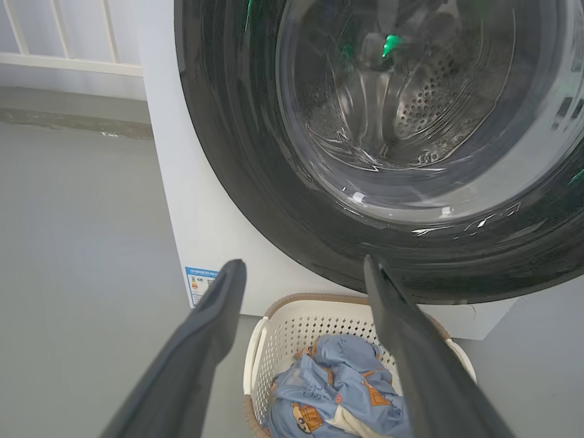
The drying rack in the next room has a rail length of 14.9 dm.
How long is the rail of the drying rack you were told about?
14.9 dm

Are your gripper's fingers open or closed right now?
They are open, with a wide gap between them.

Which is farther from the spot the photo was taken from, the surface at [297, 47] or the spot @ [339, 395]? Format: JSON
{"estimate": "spot @ [339, 395]"}

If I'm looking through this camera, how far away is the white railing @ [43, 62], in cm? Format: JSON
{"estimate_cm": 106.3}

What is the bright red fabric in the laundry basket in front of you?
The fabric in the basket is mainly blue with printed figures, not bright red.

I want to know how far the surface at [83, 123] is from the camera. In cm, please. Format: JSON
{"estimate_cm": 109.5}

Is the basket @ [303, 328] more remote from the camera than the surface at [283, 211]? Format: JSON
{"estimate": true}

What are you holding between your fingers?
Nothing.

